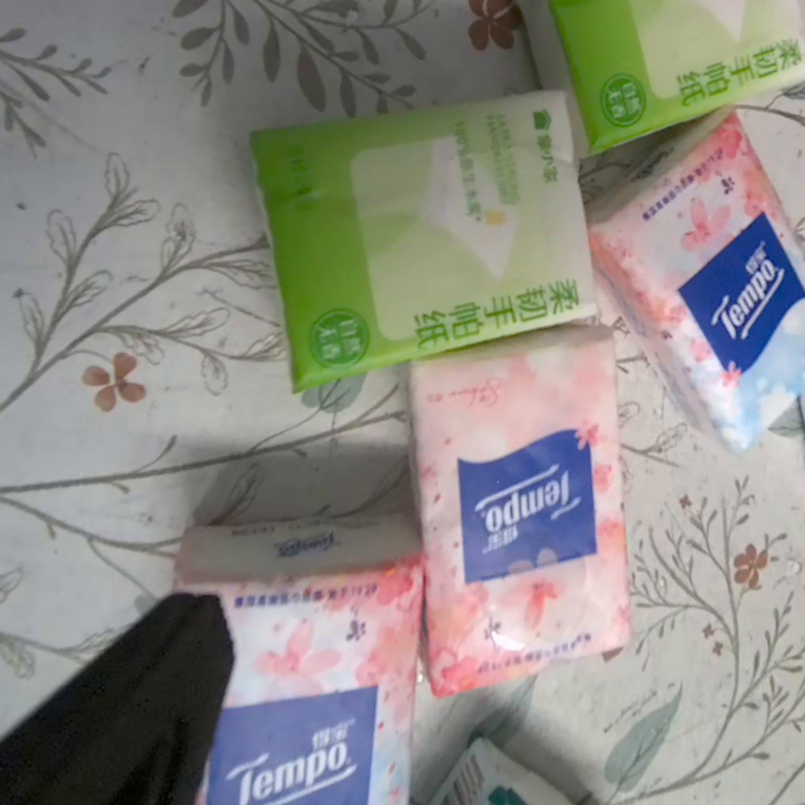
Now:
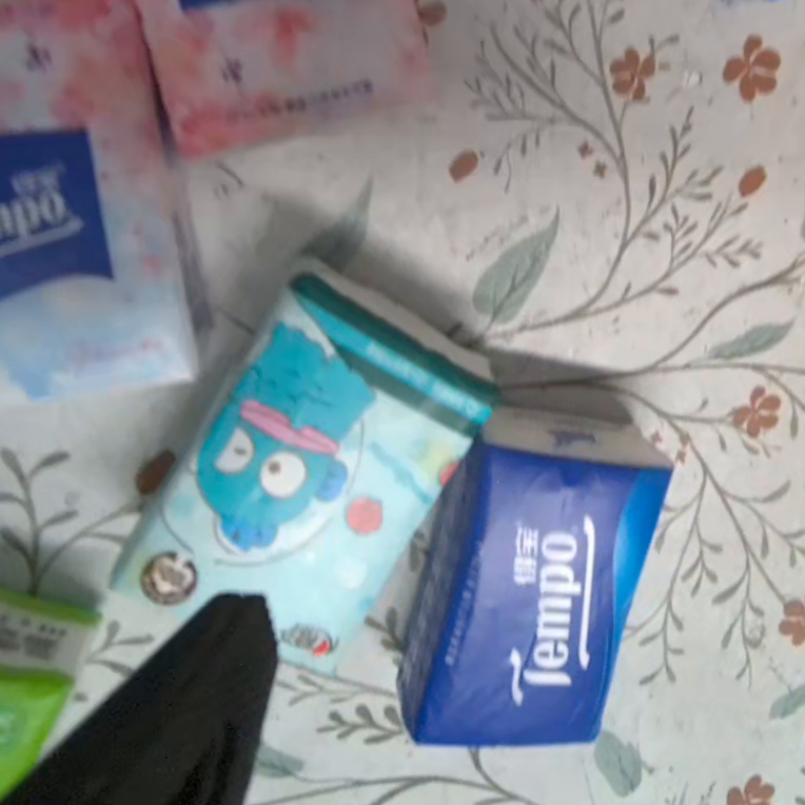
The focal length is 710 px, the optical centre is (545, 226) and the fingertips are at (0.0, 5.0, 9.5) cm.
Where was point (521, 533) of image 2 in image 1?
out of view
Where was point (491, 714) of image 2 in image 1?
out of view
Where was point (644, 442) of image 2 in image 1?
out of view
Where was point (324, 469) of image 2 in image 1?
out of view
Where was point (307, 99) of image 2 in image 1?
[543, 652]
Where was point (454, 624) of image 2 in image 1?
out of view
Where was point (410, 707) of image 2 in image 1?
out of view
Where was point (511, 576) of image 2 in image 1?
out of view
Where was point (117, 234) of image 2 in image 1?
[378, 774]
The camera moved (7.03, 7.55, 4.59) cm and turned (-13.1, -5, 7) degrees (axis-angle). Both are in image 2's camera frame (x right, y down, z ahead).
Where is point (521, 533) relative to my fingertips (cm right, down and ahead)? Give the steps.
Match in image 1: out of view, so can't triangulate
Estimated depth: about 16.3 cm
Right of the camera: about -0.6 cm
Down from the camera: about 6.6 cm
Offset = (right, down, depth) - fingertips = (-0.6, 6.6, 16.3) - (0.0, 5.0, 9.5) = (-0.6, 1.6, 6.8) cm
Between the fingers? no
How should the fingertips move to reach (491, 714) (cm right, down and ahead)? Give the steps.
Match in image 1: out of view, so can't triangulate
Estimated depth: about 17.0 cm
Right of the camera: about -1.3 cm
Down from the camera: about 11.0 cm
Offset = (right, down, depth) - fingertips = (-1.3, 11.0, 17.0) - (0.0, 5.0, 9.5) = (-1.3, 6.0, 7.5) cm
Between the fingers? no
